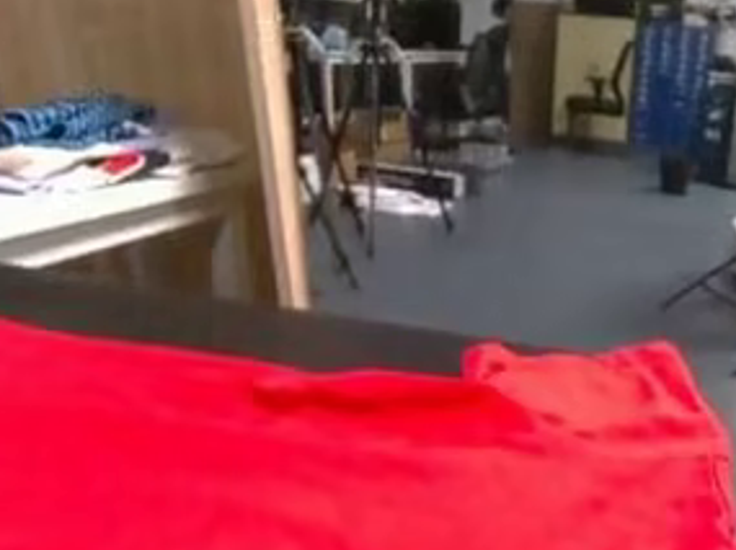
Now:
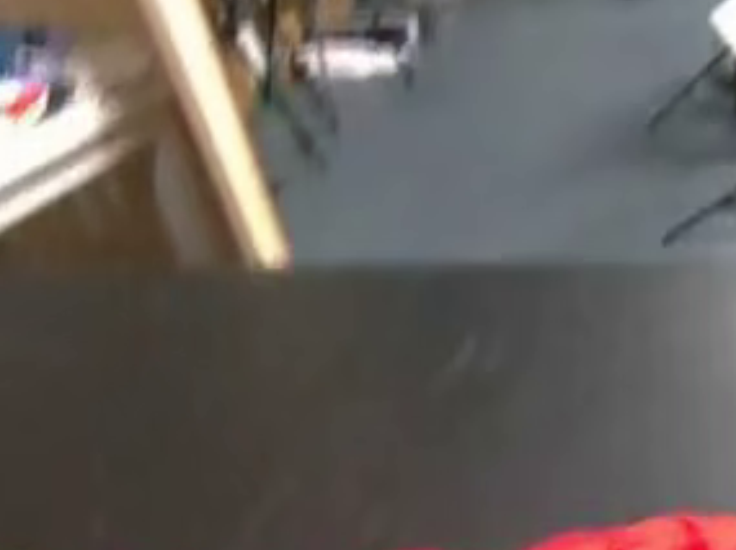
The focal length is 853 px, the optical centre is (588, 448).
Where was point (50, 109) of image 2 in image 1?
[141, 173]
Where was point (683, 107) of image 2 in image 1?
[696, 295]
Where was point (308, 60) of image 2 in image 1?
[359, 192]
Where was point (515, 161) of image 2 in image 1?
[532, 314]
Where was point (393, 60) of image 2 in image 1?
[438, 206]
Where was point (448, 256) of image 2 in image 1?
hidden
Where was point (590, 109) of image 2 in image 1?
[609, 282]
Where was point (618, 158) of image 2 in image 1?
[629, 329]
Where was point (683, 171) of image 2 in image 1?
[687, 350]
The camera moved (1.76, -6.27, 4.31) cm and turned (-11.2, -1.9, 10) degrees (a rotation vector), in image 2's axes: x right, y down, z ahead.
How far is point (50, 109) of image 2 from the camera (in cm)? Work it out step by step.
In image 1: (141, 173)
Lens distortion: too large to triangulate
Depth by eye ≈ 93.6 cm
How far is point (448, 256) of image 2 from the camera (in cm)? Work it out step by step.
In image 1: hidden, so can't triangulate
Depth by eye ≈ 244.7 cm
